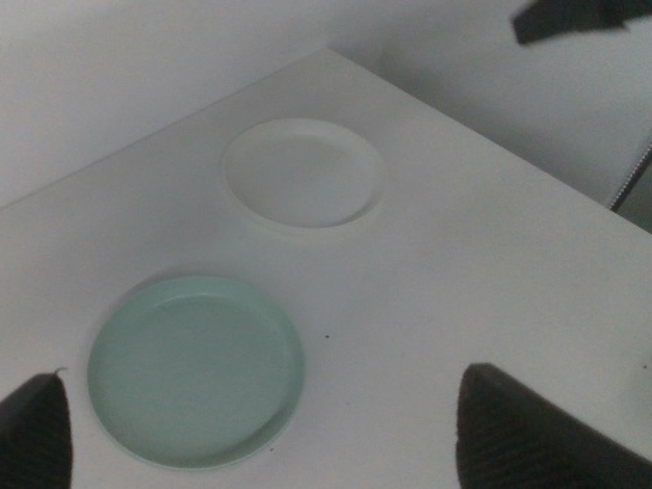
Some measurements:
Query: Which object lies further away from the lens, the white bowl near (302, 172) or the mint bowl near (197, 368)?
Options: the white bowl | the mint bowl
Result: the white bowl
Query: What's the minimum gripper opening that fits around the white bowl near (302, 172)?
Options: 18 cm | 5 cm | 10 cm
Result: 18 cm
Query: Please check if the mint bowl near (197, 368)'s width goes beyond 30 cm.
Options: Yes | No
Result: No
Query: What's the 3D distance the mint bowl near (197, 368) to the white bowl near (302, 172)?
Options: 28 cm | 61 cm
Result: 28 cm
